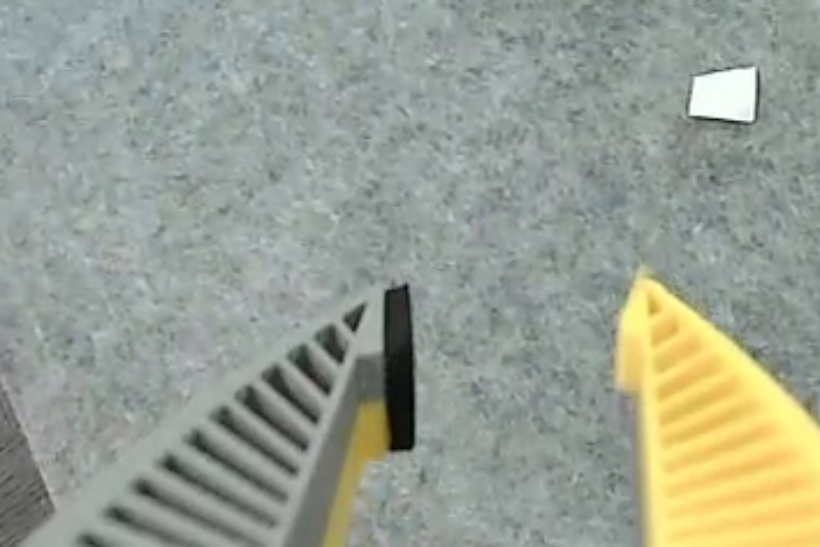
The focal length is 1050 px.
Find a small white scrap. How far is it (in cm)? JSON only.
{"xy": [723, 96], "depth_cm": 23.1}
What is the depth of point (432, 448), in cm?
22.2
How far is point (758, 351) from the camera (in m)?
0.21
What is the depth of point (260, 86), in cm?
26.1
